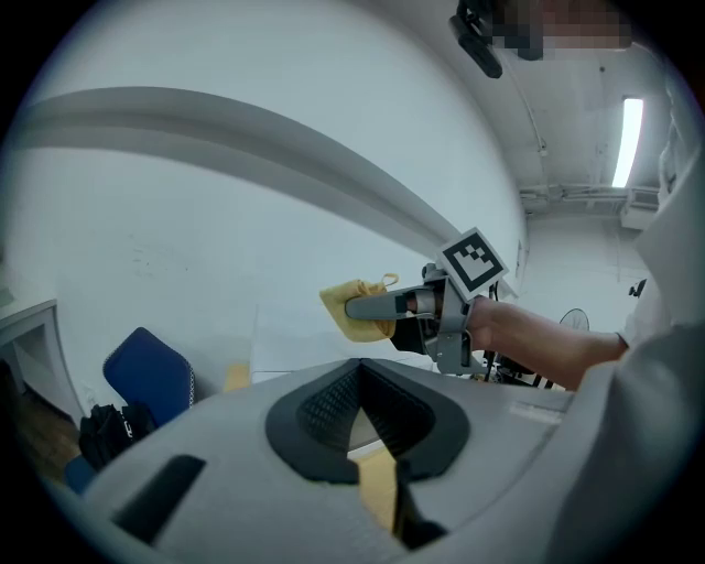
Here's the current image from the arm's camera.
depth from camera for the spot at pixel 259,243 ~49.4 cm.
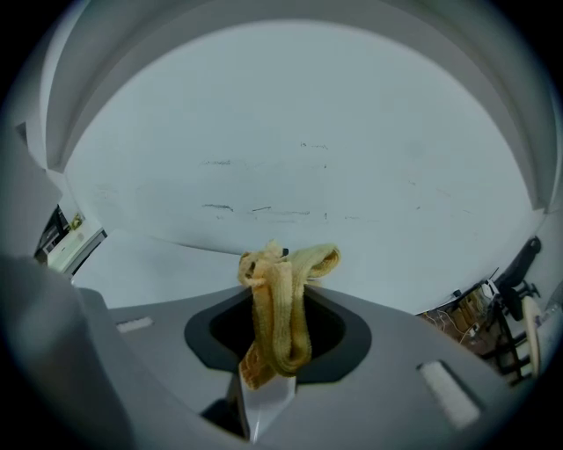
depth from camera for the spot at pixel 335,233 ~28.0 cm.
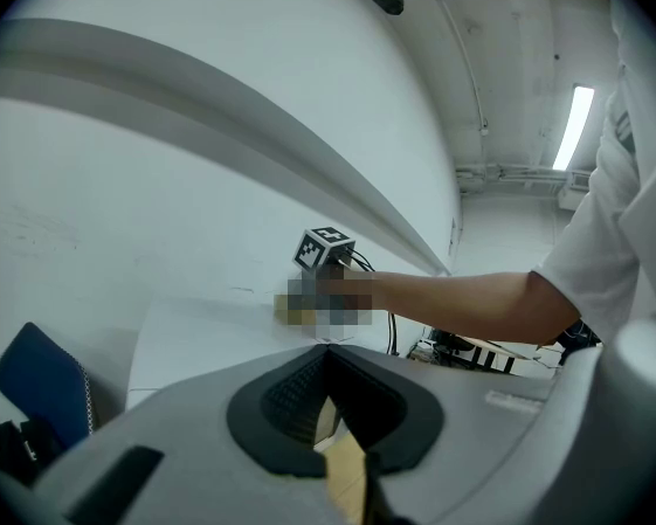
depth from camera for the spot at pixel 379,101 ~65.2 cm.
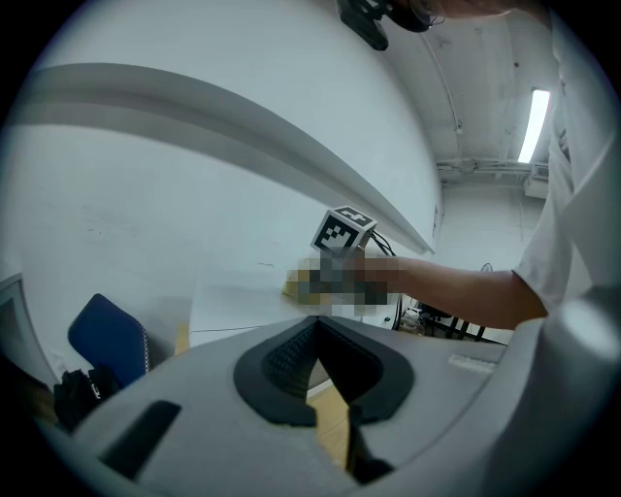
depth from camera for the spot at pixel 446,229 ~253.5 cm.
